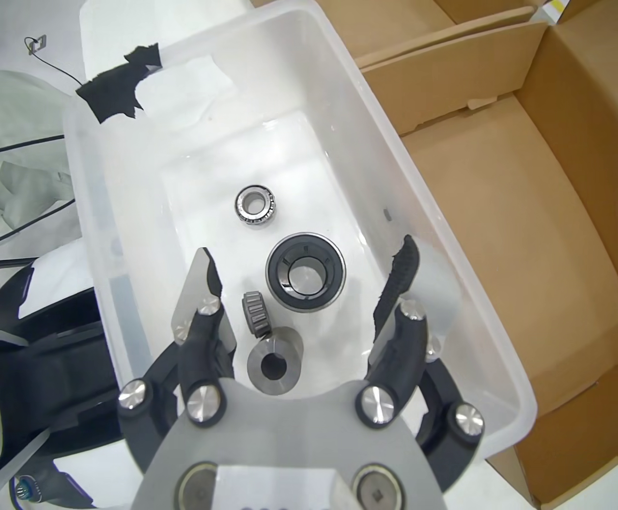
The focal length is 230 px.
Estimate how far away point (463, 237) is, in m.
0.205
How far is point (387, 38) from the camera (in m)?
0.245
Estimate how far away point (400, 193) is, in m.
0.135
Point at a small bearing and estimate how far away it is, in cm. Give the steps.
Position in the image: (254, 197)
Opposite edges: (234, 205), (275, 205)
Size in pixels = 275 - 234 = 41 px
Real size ≈ 3.7 cm
Depth = focal length · real size / size in pixels = 230 · 3.7 / 41 = 20.8 cm
